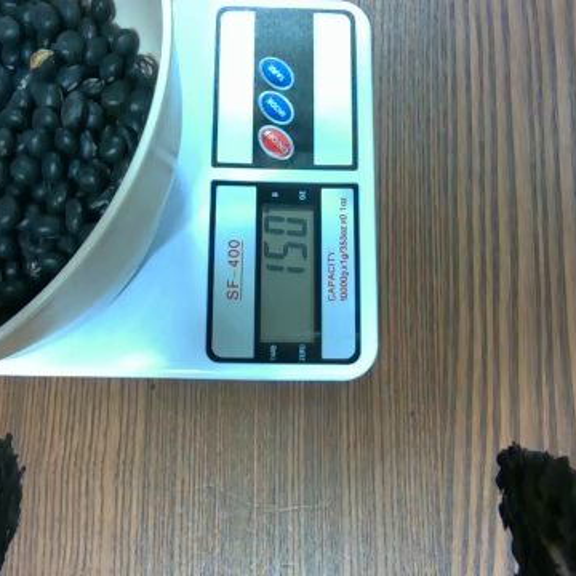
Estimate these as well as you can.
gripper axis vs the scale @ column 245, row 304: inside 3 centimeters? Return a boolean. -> True
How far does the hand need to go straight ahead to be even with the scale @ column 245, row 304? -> About 9.8 centimeters.
